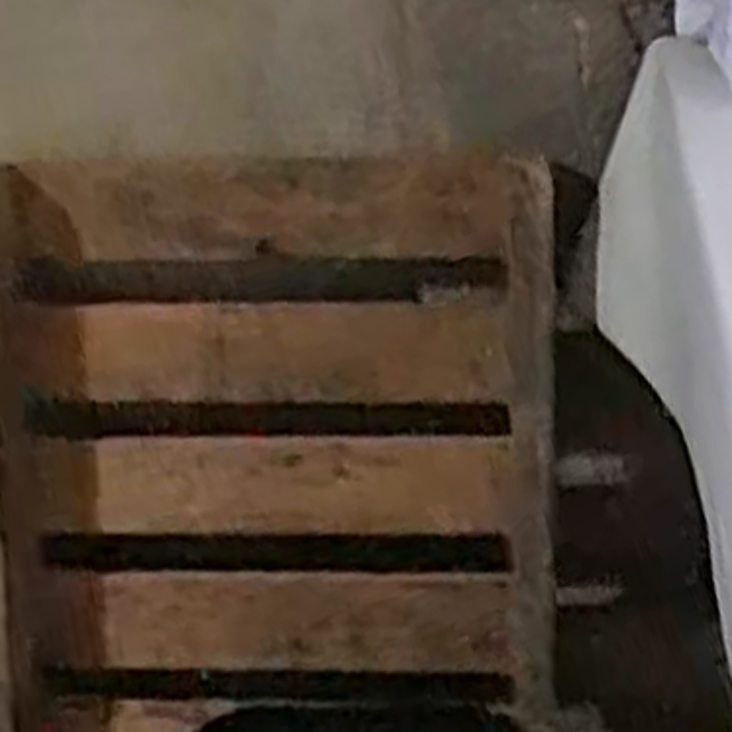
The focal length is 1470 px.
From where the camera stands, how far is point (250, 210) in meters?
1.18

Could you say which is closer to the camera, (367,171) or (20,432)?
(367,171)

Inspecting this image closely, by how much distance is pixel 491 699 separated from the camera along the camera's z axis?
1.29m

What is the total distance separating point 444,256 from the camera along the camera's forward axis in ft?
3.88

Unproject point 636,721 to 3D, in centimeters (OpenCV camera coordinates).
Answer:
(26.0, 34.0, 142.9)

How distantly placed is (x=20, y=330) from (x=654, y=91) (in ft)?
1.82

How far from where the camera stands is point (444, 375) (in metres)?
1.19

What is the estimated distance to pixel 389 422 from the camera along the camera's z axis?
48.74 inches

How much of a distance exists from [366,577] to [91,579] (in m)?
0.24

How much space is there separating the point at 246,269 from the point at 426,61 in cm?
22.8

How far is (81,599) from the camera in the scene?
130.6 cm

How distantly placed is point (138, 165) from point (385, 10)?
0.773 feet

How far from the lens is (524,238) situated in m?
1.17

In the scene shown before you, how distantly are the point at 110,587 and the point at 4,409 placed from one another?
17.9cm

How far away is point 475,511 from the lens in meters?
1.23

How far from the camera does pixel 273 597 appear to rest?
1305 mm

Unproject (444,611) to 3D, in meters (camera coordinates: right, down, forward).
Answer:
(0.067, 0.208, 1.263)

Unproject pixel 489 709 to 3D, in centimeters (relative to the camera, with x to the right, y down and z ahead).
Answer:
(10.9, 30.0, 130.7)

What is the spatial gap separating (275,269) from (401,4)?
23.9cm
